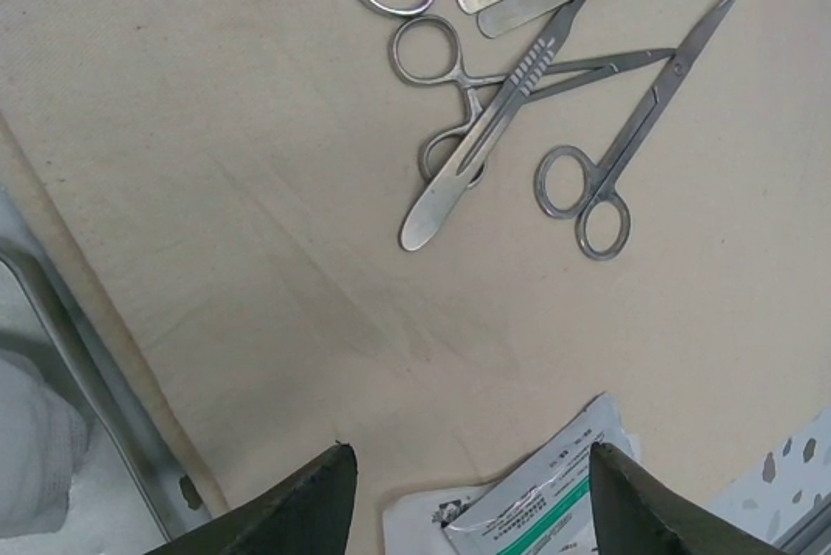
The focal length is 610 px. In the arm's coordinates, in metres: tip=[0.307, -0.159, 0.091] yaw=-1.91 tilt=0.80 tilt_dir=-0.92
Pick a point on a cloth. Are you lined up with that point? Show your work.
Cloth: at (42, 431)
Where the gripper would land if it went straight down: (374, 381)
Offset right in the picture ≈ -0.092 m
Offset up in the picture ≈ 0.003 m
Picture right, in the arm's axes = (cos(yaw), sin(yaw)) = (cos(-1.91), sin(-1.91)) = (-0.333, -0.943)
Picture up, in the arm's axes = (-sin(yaw), cos(yaw)) = (0.943, -0.333)
Move = offset right × picture right + offset up × picture up = -0.092 × (-0.333, -0.943) + 0.003 × (0.943, -0.333) = (0.033, 0.086) m
Target = tip + move = (0.307, -0.159) + (0.033, 0.086) = (0.340, -0.073) m
Length of the move = √(0.033² + 0.086²) = 0.092 m
Lined up (within 0.02 m)? 0.092 ≥ 0.02, so no
